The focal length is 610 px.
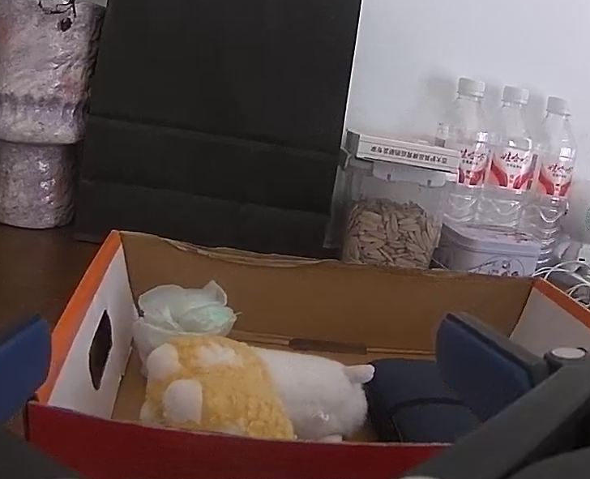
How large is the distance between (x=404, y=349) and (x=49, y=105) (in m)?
0.404

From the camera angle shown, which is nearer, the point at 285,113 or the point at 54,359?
the point at 54,359

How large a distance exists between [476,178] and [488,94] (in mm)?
106

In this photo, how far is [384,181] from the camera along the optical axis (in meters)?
0.606

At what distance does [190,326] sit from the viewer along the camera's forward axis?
1.121ft

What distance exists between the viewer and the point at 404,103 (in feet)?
2.316

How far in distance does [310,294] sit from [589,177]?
1.709 ft

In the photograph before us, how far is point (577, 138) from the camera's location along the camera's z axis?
742mm

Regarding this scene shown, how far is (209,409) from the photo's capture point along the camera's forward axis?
248 mm

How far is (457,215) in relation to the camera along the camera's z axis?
2.254ft

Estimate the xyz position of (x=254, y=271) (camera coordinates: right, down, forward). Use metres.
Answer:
(-0.029, 0.023, 0.427)

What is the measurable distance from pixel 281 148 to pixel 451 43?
272mm

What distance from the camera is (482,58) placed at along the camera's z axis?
701mm

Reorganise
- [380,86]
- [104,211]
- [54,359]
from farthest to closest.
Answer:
[380,86] → [104,211] → [54,359]

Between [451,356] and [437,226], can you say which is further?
[437,226]

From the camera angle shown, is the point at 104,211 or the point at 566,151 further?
the point at 566,151

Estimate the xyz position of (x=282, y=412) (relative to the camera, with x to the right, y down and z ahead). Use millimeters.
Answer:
(-5, 78, 265)

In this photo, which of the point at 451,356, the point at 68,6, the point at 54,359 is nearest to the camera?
the point at 451,356

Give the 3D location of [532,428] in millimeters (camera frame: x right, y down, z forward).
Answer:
(33, 26, 76)

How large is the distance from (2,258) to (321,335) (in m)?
0.288

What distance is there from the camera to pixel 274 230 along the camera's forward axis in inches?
24.09

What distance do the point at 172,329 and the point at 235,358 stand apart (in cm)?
6.9

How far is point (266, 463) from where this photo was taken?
8.16 inches
